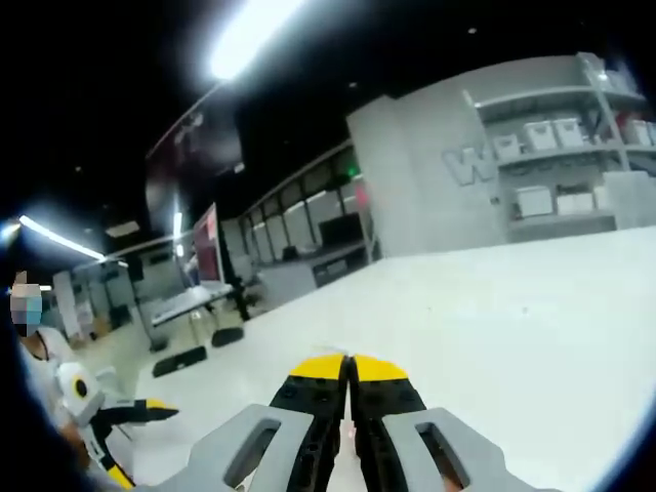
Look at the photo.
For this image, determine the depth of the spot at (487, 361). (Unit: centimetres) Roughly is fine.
Roughly 21 centimetres.
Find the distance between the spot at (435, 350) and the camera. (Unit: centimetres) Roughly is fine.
Maybe 29 centimetres.
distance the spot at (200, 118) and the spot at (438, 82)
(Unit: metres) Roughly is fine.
Roughly 2.81 metres.
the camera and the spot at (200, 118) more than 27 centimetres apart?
yep
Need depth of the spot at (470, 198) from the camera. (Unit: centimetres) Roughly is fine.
Somewhere near 210 centimetres.
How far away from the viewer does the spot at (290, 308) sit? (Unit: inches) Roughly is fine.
Approximately 28 inches.
